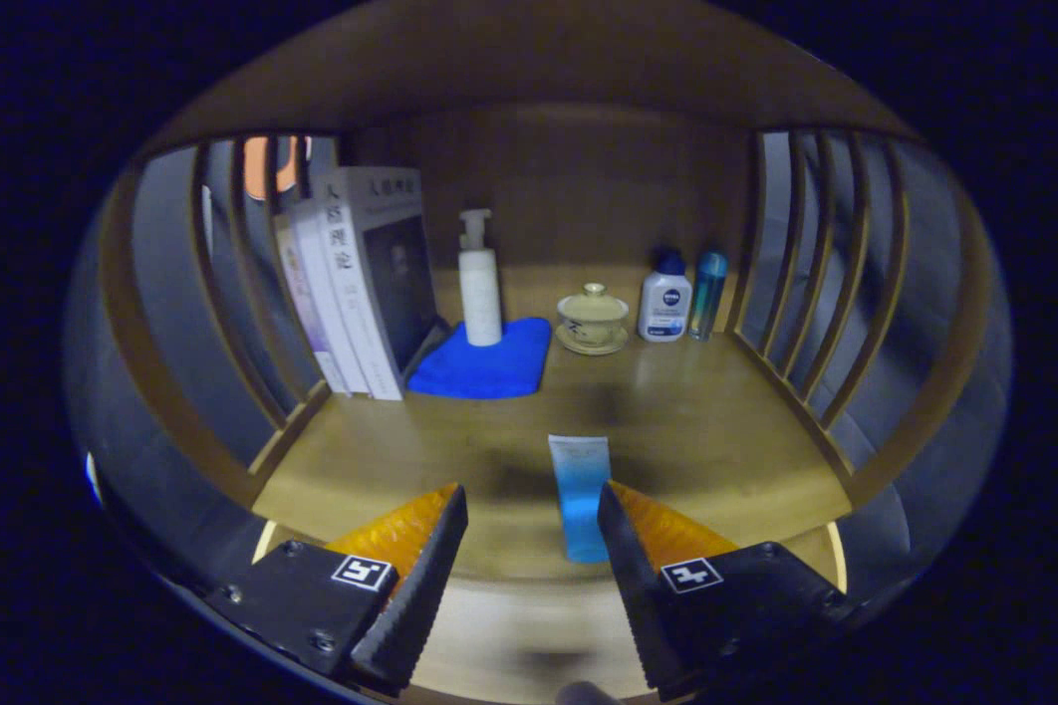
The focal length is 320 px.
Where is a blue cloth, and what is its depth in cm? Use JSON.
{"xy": [464, 371], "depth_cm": 31.7}
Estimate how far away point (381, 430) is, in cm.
26.3
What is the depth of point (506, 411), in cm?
28.6
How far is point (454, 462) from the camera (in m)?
0.233
